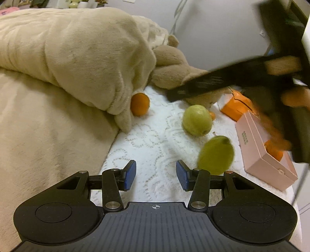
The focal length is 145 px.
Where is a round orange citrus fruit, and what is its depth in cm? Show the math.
Position in the image: (140, 104)
Edges: (140, 92), (140, 116)
Span in the image = 116 - 92 = 24 px
Real span: about 4.4 cm
Distance from the camera = focal length * real span / span in the image = 145 * 4.4 / 24 = 26.6 cm
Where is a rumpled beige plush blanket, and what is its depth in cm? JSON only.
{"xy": [77, 58], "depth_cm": 12.9}
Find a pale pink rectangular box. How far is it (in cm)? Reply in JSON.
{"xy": [257, 147], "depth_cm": 26.3}
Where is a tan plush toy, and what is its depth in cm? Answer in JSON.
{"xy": [174, 64], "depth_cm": 34.0}
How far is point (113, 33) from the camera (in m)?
0.139
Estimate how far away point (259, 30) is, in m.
1.207
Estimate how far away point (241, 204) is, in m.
0.055
